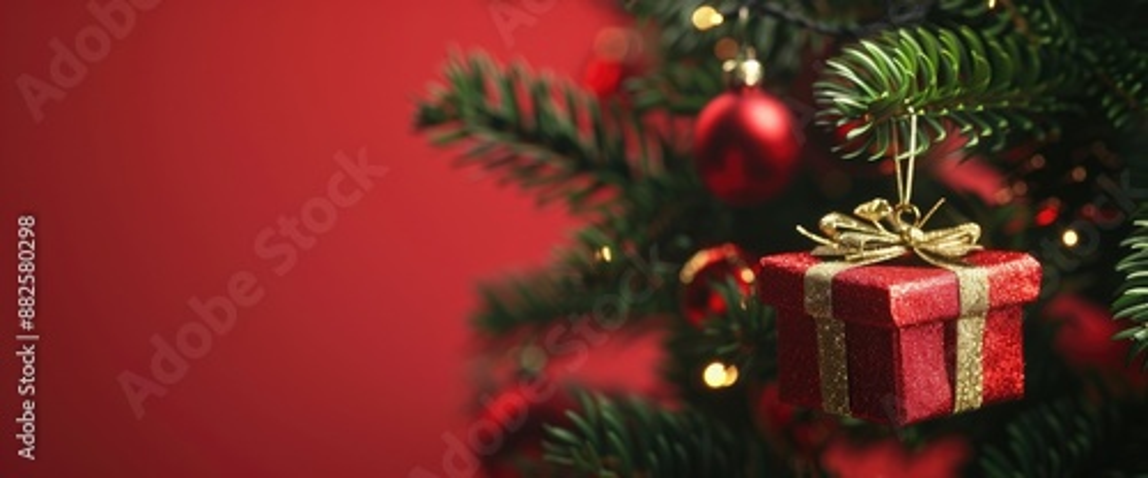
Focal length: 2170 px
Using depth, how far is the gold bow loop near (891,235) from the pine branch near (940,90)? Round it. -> 0.04 m
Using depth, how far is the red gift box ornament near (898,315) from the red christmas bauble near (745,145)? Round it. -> 0.14 m
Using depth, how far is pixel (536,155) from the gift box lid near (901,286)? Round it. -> 0.23 m
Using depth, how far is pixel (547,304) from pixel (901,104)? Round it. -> 0.25 m
